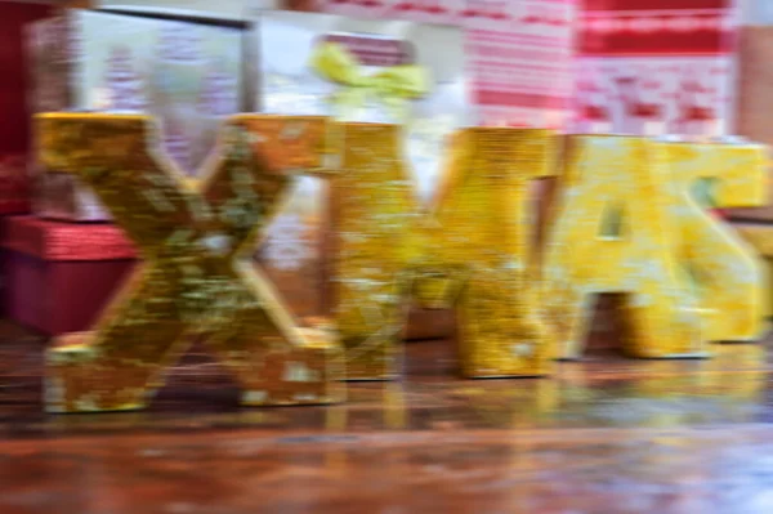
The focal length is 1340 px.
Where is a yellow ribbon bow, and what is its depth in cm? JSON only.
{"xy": [367, 85], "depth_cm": 96.7}
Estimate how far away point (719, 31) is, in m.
1.104
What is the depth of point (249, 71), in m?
0.971
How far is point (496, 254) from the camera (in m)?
0.861
